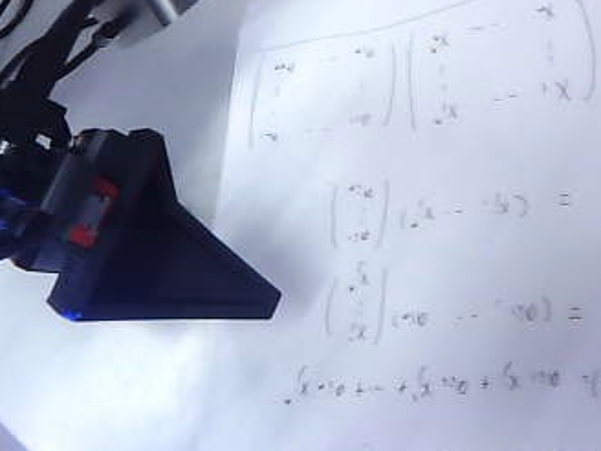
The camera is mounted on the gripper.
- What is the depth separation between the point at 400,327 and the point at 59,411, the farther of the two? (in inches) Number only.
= 2.1
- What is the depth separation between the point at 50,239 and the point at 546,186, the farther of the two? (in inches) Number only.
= 2.2
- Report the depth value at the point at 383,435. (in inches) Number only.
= 12.2
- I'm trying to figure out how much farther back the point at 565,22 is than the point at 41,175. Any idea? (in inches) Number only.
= 3.4
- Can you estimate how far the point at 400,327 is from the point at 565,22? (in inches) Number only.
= 5.5
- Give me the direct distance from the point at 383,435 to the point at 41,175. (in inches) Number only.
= 6.0
